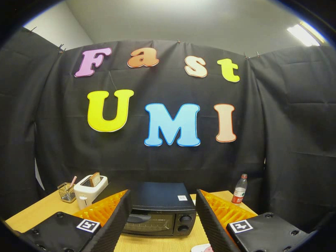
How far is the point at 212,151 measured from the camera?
81.9 cm

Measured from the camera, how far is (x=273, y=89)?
704 mm

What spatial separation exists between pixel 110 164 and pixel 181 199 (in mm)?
537

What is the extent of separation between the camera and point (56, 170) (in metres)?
0.645

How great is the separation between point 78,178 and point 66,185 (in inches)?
5.23

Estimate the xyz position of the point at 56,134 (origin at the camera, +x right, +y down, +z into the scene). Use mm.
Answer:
(-761, 42, 673)

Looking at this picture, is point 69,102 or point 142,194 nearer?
point 142,194

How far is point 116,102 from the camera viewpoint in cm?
76.9

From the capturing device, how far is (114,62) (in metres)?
0.782

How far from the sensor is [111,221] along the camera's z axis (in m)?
0.064

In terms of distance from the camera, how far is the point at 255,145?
2.554 ft

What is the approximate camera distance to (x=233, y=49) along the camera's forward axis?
0.925 m

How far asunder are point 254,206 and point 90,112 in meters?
1.413

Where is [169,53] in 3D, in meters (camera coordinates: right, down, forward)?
(0.012, -0.616, 0.840)

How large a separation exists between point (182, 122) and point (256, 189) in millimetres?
787

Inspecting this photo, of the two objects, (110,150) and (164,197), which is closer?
(164,197)
